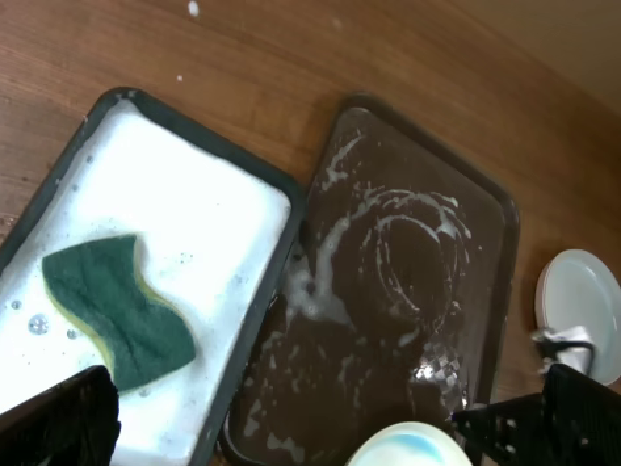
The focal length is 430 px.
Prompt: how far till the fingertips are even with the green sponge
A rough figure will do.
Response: 18 cm

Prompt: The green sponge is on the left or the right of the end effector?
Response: Left

